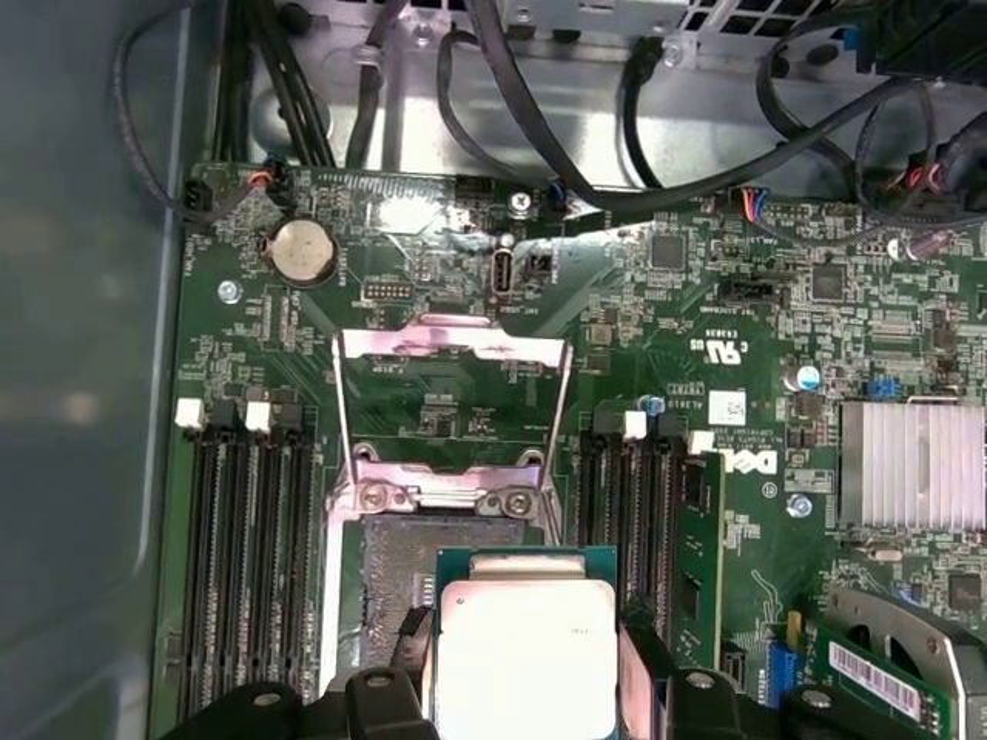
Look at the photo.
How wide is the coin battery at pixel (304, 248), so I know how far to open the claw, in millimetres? Around 24 mm
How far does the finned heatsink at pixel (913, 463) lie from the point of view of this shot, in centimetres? Around 20.2 cm
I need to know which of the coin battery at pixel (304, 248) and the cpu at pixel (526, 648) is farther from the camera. The coin battery
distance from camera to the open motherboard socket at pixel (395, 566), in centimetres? Around 19.7 cm
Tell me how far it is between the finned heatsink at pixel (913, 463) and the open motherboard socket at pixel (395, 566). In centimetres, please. Around 17.5 cm
